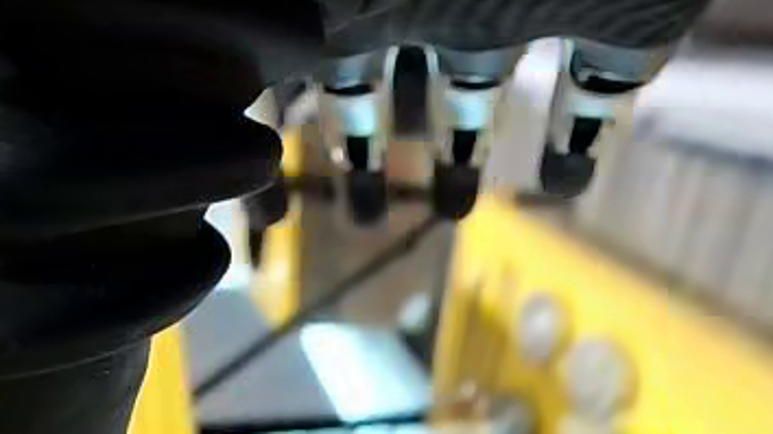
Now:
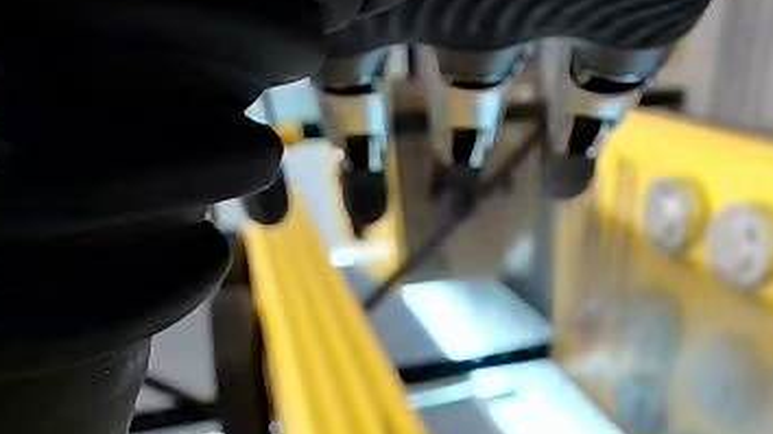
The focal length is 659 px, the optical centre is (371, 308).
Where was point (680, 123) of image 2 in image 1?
[563, 240]
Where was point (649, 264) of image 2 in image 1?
[517, 368]
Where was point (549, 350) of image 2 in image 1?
[425, 420]
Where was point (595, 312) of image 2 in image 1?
[468, 396]
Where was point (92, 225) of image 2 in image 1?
on the gripper
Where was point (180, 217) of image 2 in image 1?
on the gripper
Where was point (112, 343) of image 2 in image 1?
on the gripper
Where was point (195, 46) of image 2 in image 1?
on the gripper
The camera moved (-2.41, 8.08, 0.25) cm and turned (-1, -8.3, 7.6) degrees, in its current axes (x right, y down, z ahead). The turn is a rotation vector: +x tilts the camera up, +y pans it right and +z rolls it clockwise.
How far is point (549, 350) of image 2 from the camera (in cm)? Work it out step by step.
Match in image 1: (425, 420)
Lens distortion: small
Corrected for the turn = (425, 420) rotated by (1, 8.3, -7.6) degrees = (536, 396)
Shift in y = 396 - 350 = 46 px
Pixels from centre = 396 - 308 = 88 px
Depth = (focal length * move down - pixels from centre * move ahead) / shift = (659 * 8.08 - 88 * 0.25) / 46 = (5324.72 - 22) / 46 = 5302.72 / 46 = 115.3 cm
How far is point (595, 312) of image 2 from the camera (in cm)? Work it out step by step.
Match in image 1: (468, 396)
Lens distortion: small
Corrected for the turn = (468, 396) rotated by (1, 8.3, -7.6) degrees = (578, 367)
Shift in y = 367 - 312 = 55 px
Pixels from centre = 367 - 308 = 59 px
Depth = (focal length * move down - pixels from centre * move ahead) / shift = (659 * 8.08 - 59 * 0.25) / 55 = (5324.72 - 14.75) / 55 = 5309.97 / 55 = 96.5 cm
